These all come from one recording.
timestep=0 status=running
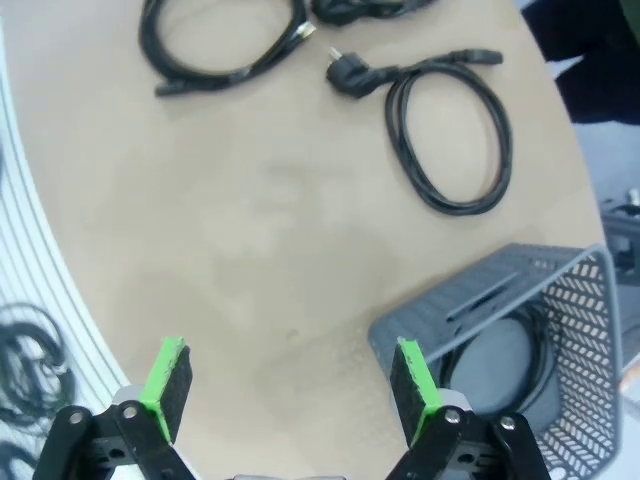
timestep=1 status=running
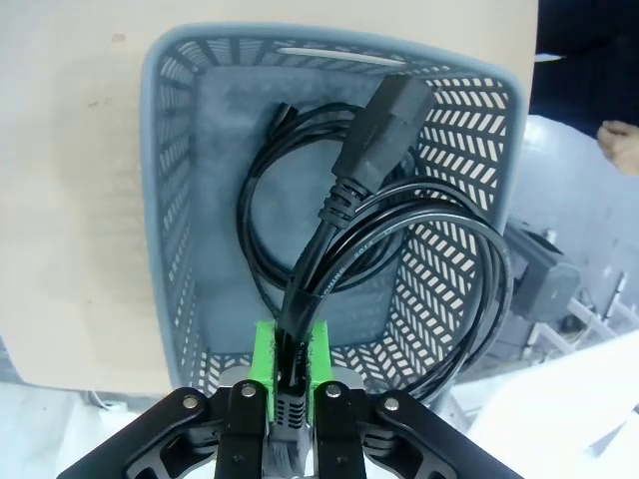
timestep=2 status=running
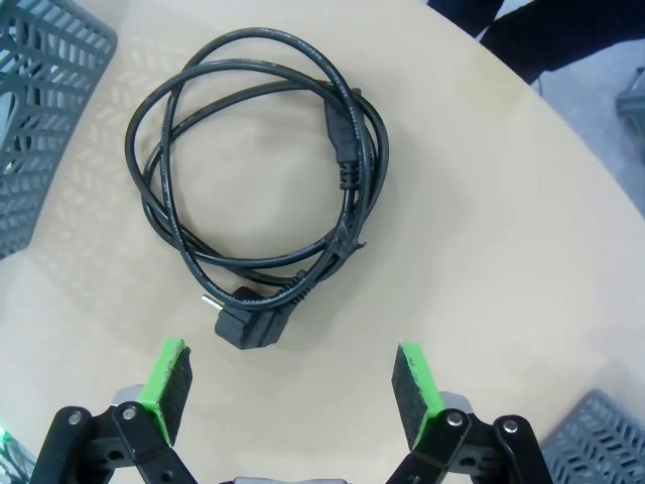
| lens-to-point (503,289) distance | 24.0 cm |
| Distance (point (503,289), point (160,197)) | 24.8 cm |
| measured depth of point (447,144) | 22.0 cm |
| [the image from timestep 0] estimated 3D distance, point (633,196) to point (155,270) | 196.4 cm |
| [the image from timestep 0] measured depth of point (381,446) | 38.0 cm |
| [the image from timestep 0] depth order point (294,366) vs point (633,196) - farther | Point (633,196) |
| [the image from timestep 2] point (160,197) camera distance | 23.2 cm |
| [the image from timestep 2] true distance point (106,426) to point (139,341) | 18.5 cm |
